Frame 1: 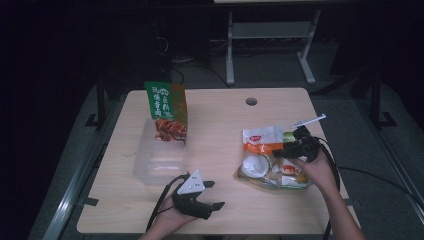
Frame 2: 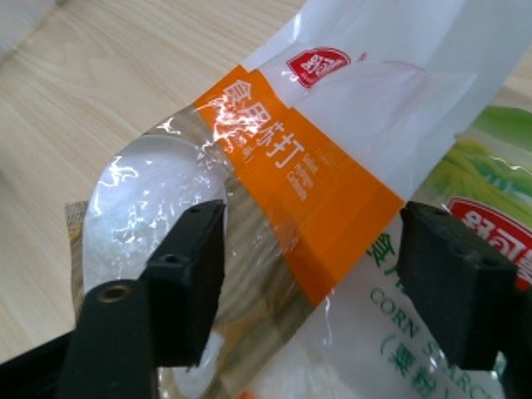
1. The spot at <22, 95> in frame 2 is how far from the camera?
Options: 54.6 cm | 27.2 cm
27.2 cm
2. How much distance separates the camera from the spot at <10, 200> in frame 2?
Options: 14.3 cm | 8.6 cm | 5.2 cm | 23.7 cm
23.7 cm
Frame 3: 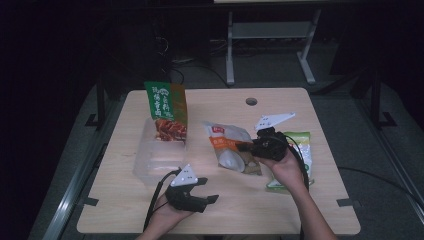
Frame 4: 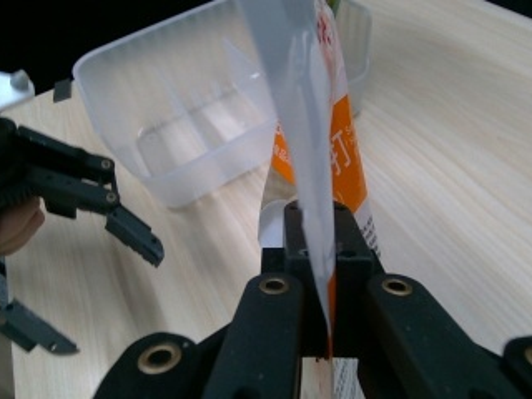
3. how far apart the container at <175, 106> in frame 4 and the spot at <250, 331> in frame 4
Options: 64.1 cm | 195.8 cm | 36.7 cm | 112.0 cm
36.7 cm
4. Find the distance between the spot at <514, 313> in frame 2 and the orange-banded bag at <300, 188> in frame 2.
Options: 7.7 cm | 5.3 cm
7.7 cm
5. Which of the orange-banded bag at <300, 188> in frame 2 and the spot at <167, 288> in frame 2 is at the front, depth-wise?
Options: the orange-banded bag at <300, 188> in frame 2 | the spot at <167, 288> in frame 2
the spot at <167, 288> in frame 2
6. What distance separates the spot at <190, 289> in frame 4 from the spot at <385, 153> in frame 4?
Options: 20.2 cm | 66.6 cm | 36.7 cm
20.2 cm
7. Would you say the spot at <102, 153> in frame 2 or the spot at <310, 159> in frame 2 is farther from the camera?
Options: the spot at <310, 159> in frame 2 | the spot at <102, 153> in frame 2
the spot at <102, 153> in frame 2
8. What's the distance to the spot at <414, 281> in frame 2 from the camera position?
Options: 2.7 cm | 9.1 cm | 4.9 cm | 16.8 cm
9.1 cm
